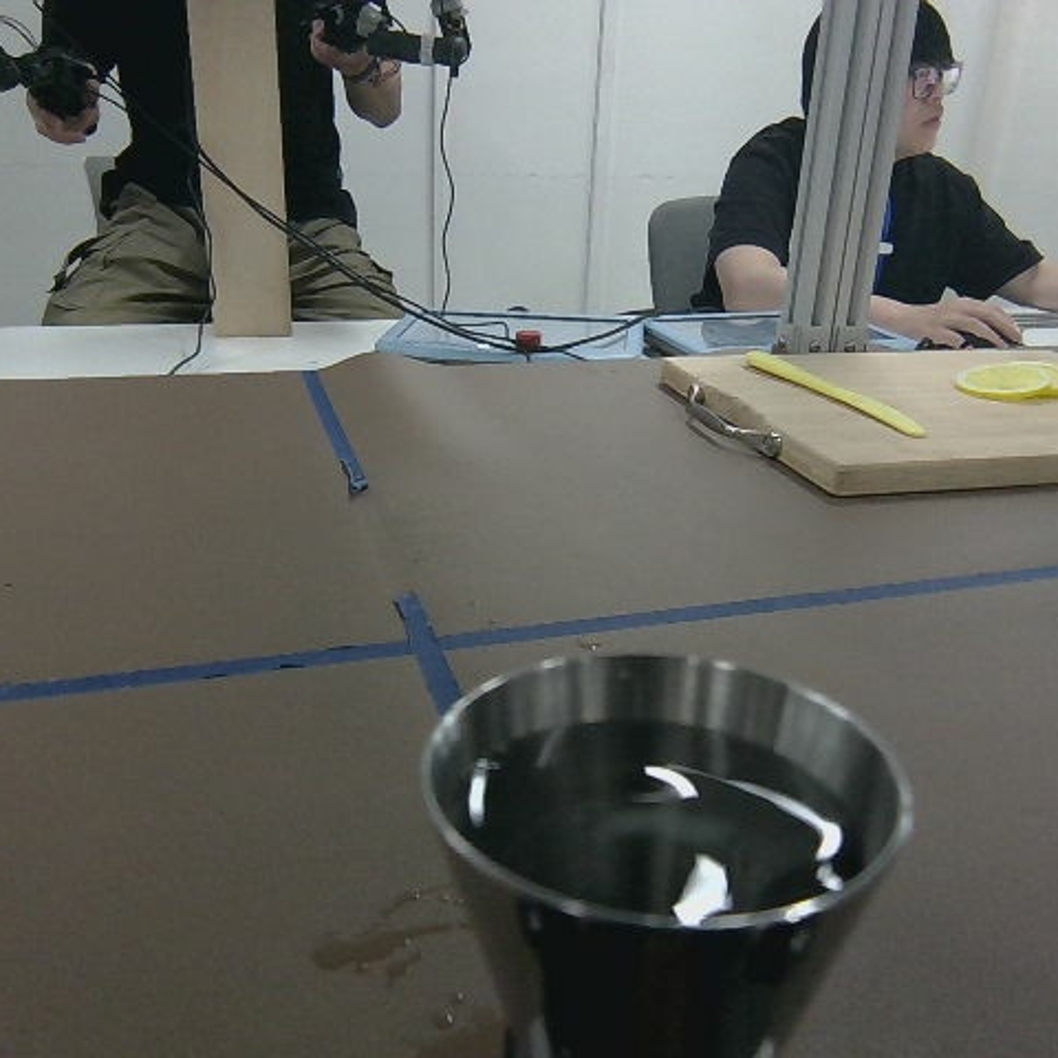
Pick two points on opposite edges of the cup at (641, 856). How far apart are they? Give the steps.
Actual span ≈ 7.8 cm
Edge pixels: (448, 856), (893, 856)
Span in pixels = 893 - 448 = 445 px
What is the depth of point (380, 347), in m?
1.147
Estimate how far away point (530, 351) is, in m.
1.097
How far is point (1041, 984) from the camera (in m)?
0.231
